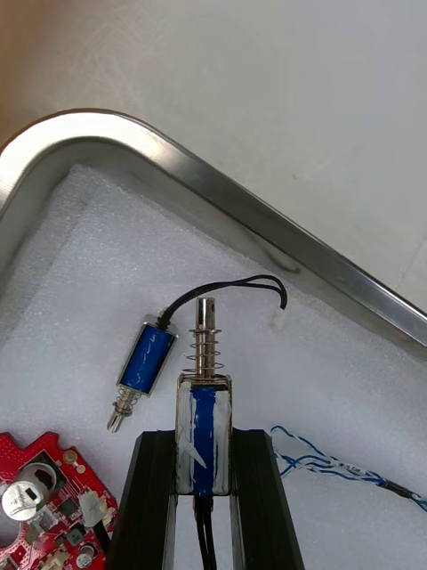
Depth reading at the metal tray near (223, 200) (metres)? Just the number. 0.127
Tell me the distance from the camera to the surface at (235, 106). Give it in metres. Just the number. 0.155
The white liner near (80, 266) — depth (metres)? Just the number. 0.149
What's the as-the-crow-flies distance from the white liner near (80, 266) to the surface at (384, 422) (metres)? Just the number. 0.170
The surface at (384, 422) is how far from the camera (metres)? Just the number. 0.180
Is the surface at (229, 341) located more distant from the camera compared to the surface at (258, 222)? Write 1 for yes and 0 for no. 1
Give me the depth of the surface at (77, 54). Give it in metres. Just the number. 0.144
